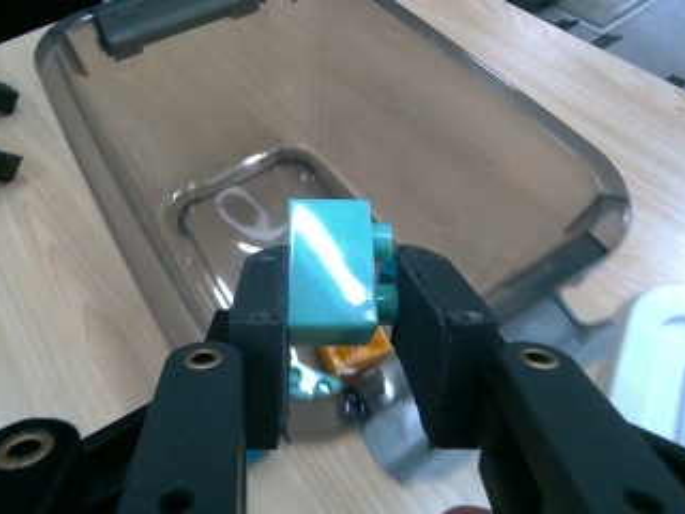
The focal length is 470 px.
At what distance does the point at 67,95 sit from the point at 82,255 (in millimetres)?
138

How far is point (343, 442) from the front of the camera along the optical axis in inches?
9.41

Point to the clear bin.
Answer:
(540, 140)

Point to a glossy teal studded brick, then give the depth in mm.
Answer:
[330,266], 96 mm

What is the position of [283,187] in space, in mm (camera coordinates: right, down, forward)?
(-43, -50, 331)

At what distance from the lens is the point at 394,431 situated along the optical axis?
0.480 feet

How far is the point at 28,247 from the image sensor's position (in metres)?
0.295

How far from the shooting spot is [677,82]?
4.760 ft

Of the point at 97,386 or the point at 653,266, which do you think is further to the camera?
the point at 653,266

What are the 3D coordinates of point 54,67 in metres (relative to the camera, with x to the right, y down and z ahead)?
(-0.128, -0.085, 0.197)

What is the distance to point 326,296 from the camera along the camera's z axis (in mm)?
92

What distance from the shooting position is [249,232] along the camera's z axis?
12.14 inches

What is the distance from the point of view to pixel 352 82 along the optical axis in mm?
286

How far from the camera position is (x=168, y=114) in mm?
285

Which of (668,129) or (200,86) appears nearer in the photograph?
(200,86)

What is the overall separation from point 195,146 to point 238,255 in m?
0.086

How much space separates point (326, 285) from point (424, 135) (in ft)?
0.617

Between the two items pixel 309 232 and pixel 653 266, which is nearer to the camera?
pixel 309 232

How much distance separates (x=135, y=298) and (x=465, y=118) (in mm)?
213
